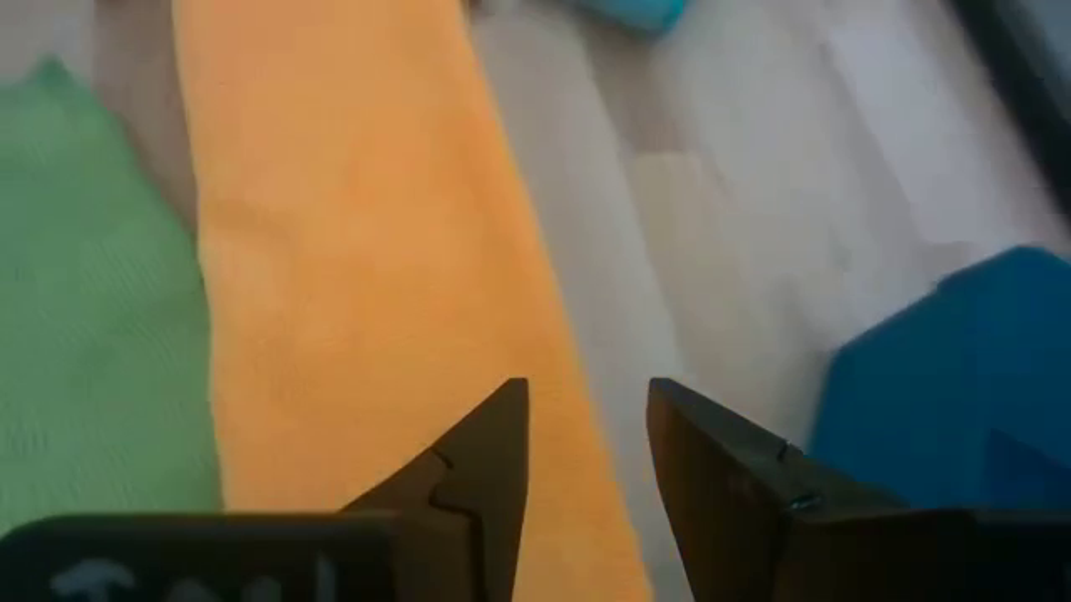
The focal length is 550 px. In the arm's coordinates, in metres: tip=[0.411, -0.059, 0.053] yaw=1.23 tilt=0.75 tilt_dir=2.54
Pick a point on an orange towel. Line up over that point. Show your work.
Orange towel: at (385, 301)
Going straight down, the gripper lands at: (524, 433)
Error right in the picture ≈ -0.044 m
Error up in the picture ≈ 0.034 m
Picture right, in the arm's axes = (cos(yaw), sin(yaw)) = (cos(1.23), sin(1.23)) = (0.334, 0.942)
Picture up, in the arm's axes = (-sin(yaw), cos(yaw)) = (-0.942, 0.334)
Move = error right × picture right + error up × picture up = -0.044 × (0.334, 0.942) + 0.034 × (-0.942, 0.334) = (-0.047, -0.030) m
Target = tip + move = (0.411, -0.059) + (-0.047, -0.030) = (0.364, -0.089) m
Length of the move = √((-0.047)² + (-0.030)²) = 0.056 m
Lined up already (within 0.02 m)? 0.056 ≥ 0.02, so no
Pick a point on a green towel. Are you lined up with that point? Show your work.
Green towel: at (106, 415)
Going straight down, the gripper lands at: (524, 433)
Error right in the picture ≈ -0.113 m
Error up in the picture ≈ 0.000 m
Picture right, in the arm's axes = (cos(yaw), sin(yaw)) = (cos(1.23), sin(1.23)) = (0.334, 0.942)
Picture up, in the arm's axes = (-sin(yaw), cos(yaw)) = (-0.942, 0.334)
Move = error right × picture right + error up × picture up = -0.113 × (0.334, 0.942) + 0.000 × (-0.942, 0.334) = (-0.038, -0.106) m
Target = tip + move = (0.411, -0.059) + (-0.038, -0.106) = (0.373, -0.165) m
Length of the move = √((-0.038)² + (-0.106)²) = 0.113 m
Lined up (within 0.02 m)? 0.113 ≥ 0.02, so no
